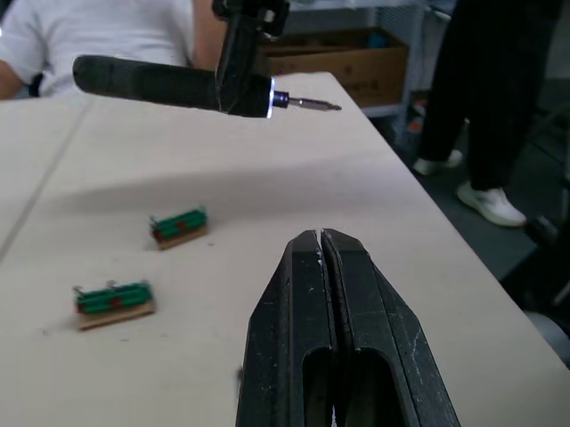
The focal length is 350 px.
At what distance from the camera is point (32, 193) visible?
35.6 cm

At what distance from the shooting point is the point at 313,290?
0.069 m

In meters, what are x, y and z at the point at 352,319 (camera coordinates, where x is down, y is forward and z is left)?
(0.020, 0.063, -0.012)

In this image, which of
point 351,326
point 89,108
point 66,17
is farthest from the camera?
point 66,17

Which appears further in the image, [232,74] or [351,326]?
[232,74]

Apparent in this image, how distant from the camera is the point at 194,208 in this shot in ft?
1.068

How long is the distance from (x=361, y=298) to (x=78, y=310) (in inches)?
9.22

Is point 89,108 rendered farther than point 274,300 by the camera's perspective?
Yes

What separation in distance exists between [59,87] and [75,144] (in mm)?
649

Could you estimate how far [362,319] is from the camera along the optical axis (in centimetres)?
6.3

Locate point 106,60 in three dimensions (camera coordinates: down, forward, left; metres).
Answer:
(-0.119, 0.275, 0.141)

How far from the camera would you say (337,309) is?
0.222ft

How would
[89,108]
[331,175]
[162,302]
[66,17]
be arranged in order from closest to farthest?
[162,302]
[331,175]
[89,108]
[66,17]

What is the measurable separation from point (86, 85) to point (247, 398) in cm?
30.2

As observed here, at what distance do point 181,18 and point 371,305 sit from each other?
42.39 inches

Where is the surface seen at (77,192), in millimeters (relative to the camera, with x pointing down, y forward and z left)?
(-18, 354, 211)

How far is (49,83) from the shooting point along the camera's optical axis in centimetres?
95.1

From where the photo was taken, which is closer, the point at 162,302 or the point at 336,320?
the point at 336,320

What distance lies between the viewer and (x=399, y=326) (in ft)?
0.208

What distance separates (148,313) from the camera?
24.2cm

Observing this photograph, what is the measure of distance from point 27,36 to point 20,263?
949 mm

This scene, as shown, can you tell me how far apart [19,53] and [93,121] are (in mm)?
701

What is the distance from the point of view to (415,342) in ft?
0.204
